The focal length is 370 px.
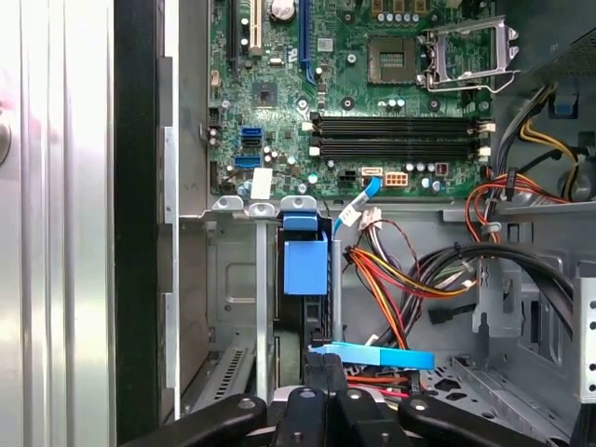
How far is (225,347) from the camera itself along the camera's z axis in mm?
330

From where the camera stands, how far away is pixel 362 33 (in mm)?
315

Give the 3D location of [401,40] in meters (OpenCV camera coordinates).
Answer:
(0.089, -0.161, 0.313)

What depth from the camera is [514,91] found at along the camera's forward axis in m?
0.316

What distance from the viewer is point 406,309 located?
0.883 feet

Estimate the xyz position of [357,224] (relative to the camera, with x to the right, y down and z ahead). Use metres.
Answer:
(0.052, -0.003, 0.326)

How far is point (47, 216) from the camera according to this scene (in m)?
0.336

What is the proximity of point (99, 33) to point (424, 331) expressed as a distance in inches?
15.85

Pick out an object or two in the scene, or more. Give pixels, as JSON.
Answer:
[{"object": "cables", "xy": [410, 279]}]

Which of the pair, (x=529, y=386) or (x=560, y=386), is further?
(x=529, y=386)

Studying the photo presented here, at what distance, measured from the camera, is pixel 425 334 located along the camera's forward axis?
1.097 feet

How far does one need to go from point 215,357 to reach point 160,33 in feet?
0.851

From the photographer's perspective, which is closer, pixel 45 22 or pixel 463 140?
pixel 463 140

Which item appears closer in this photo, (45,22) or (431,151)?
(431,151)

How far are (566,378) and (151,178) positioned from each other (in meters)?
0.272

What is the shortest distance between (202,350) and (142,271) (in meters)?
0.158

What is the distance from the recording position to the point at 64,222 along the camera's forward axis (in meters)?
0.336

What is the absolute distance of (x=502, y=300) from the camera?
0.906 ft
